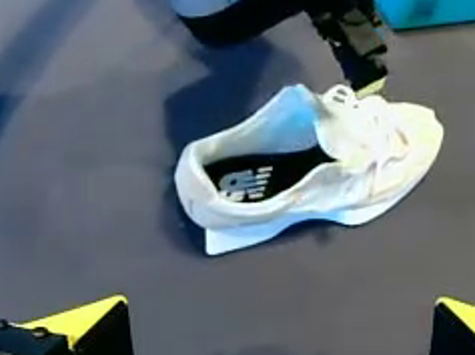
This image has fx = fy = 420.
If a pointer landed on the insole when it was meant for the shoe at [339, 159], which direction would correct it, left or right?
right
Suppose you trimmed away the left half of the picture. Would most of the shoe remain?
yes
